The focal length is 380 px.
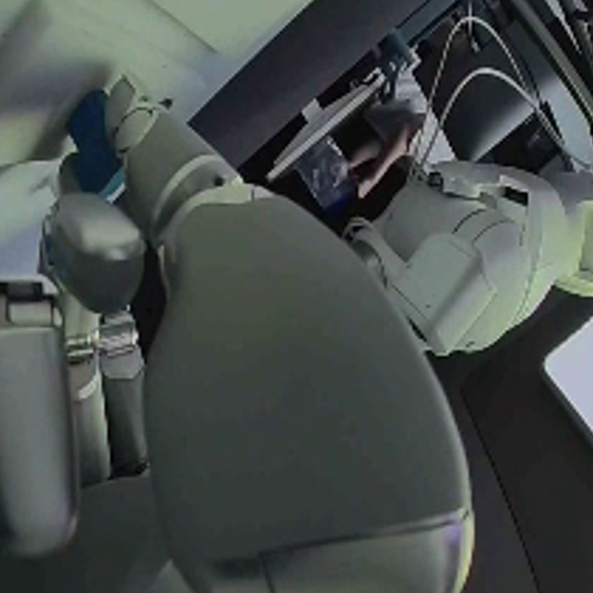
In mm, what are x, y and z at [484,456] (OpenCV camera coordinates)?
(1058, 690, 2002)

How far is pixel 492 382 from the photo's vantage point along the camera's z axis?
2.37 meters

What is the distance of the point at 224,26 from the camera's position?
14.3 centimetres

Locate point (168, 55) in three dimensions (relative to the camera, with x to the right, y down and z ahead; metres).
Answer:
(-0.048, -0.078, 0.133)

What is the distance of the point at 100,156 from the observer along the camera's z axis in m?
0.11

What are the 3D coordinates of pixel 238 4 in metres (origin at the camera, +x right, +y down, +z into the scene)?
(-0.018, -0.094, 0.135)

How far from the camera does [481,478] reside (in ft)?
6.25

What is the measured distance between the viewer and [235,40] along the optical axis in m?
0.16

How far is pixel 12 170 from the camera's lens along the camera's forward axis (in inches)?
4.57

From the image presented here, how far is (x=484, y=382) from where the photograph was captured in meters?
2.42

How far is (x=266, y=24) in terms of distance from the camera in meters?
0.18

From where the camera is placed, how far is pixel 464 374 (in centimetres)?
262.2
